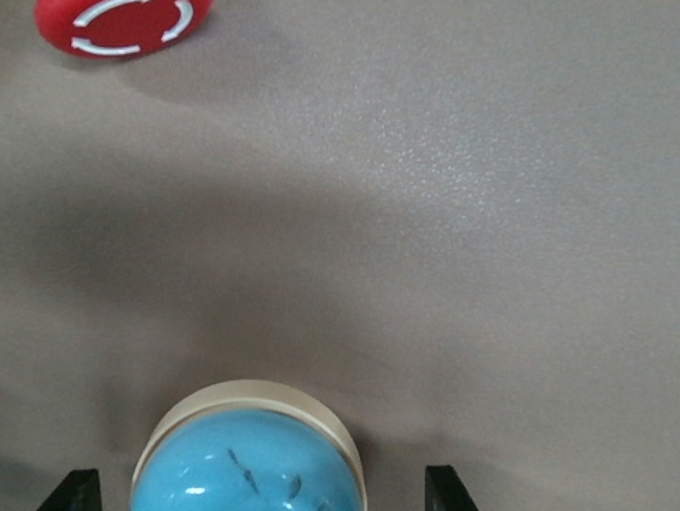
Prompt: Does the photo show a blue domed bell?
Response: yes

